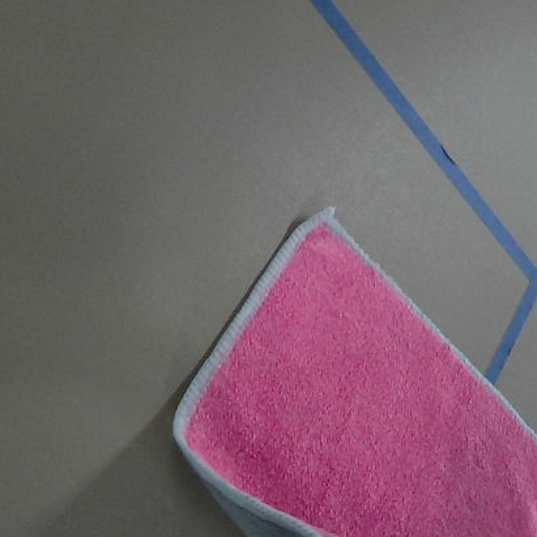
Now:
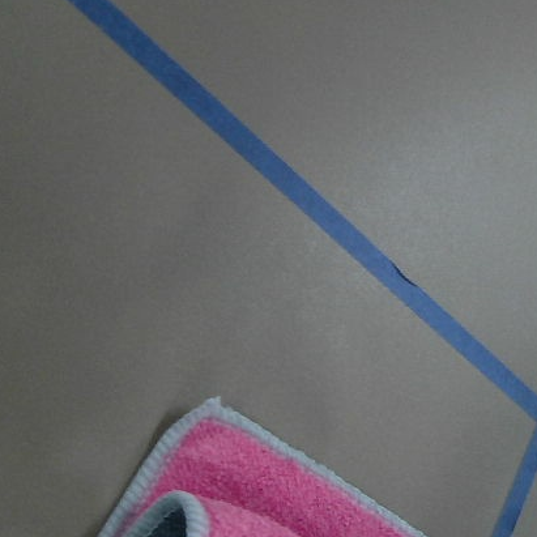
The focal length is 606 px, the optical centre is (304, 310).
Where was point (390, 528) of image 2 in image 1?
[430, 330]
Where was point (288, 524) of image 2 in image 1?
[366, 312]
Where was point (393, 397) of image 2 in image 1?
[436, 241]
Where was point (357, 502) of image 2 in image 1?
[410, 307]
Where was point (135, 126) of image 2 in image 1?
[280, 11]
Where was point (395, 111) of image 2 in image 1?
[449, 31]
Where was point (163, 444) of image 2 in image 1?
[295, 235]
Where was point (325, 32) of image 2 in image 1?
out of view
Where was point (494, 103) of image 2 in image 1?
[517, 38]
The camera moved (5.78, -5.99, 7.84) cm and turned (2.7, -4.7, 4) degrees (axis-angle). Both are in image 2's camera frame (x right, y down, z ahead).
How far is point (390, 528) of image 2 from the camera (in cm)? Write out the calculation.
Same point in image 1: (430, 330)
Lens distortion: small
With the camera's turn undone = (430, 330) rotated by (-2.7, 4.7, -4) degrees = (485, 349)
Disparity in y = 349 - 528 = -179 px
Pixels from centre = 349 - 310 = 39 px
Depth = (focal length · move down - pixels from centre · move ahead) / disparity = (606 · (-5.99) - 39 · 7.84) / (-179) = (-3629.94 - 305.76) / (-179) = -3935.7 / (-179) = 22.0 cm
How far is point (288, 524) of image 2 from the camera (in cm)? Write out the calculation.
Same point in image 1: (366, 312)
Lens distortion: small
With the camera's turn undone = (366, 312) rotated by (-2.7, 4.7, -4) degrees = (418, 335)
Disparity in y = 335 - 524 = -189 px
Pixels from centre = 335 - 310 = 25 px
Depth = (focal length · move down - pixels from centre · move ahead) / disparity = (606 · (-5.99) - 25 · 7.84) / (-189) = (-3629.94 - 196) / (-189) = -3825.94 / (-189) = 20.2 cm
